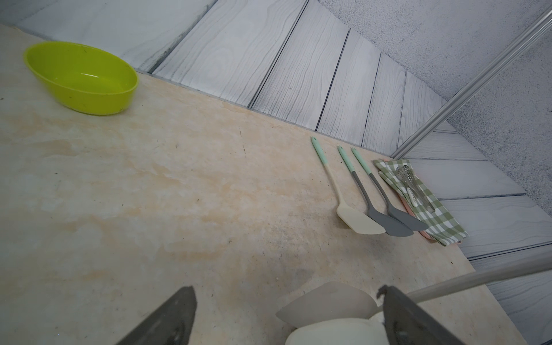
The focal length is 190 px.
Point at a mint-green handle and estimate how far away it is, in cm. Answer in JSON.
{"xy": [340, 149], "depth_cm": 60.5}
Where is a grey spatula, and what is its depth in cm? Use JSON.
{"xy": [417, 225], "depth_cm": 49.5}
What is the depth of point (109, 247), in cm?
20.5
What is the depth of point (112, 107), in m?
0.280
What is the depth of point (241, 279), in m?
0.250
